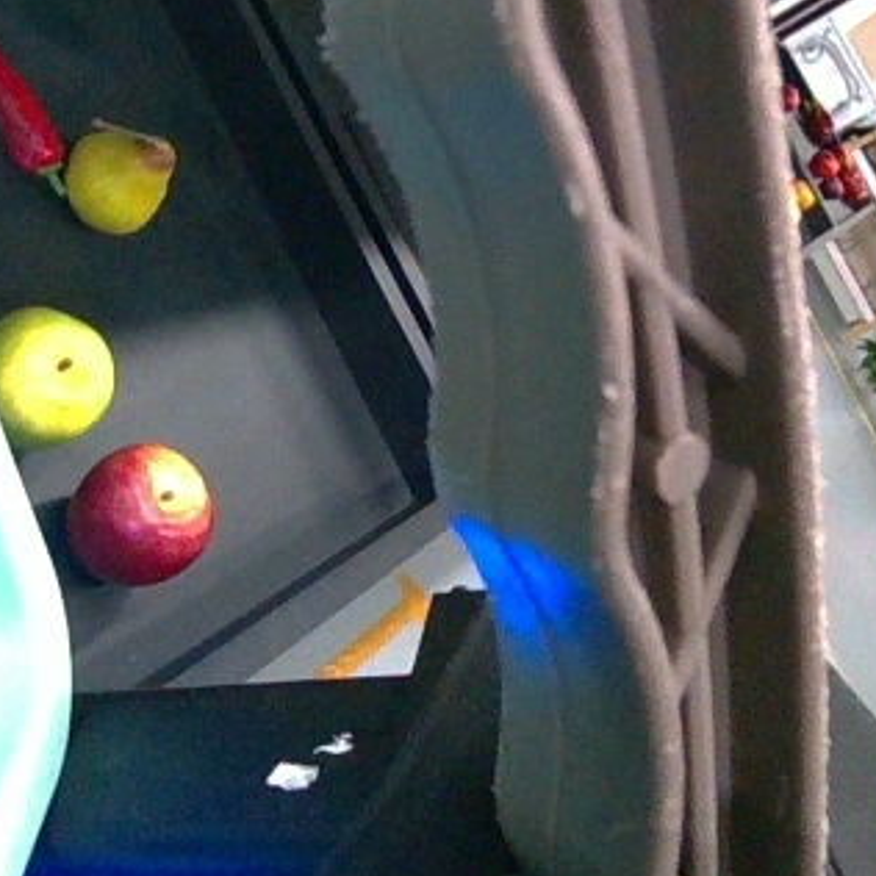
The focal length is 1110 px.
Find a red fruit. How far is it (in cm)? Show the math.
Pixel: (139, 505)
Edge pixels: (88, 570), (193, 464)
Apparent span = √((193 − 88)² + (570 − 464)²) = 149 px
Actual span ≈ 8.3 cm
Depth = focal length × actual span / apparent span = 1110 × 8.3 / 149 = 61.8 cm
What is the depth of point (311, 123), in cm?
97.5
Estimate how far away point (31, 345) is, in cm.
61.4
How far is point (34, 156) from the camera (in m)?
0.720
